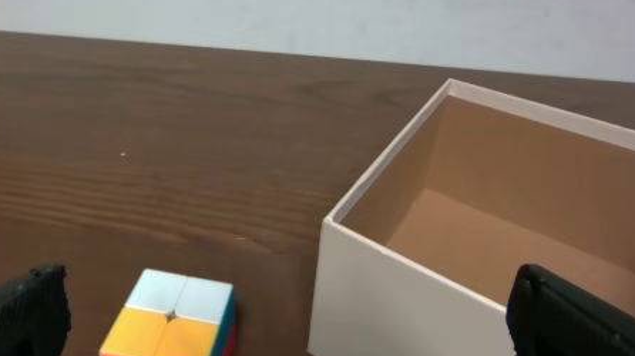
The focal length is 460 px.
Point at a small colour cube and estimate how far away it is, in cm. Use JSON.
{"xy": [170, 341], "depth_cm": 20.9}
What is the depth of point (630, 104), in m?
0.532
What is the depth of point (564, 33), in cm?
56.2
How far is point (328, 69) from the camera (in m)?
0.585
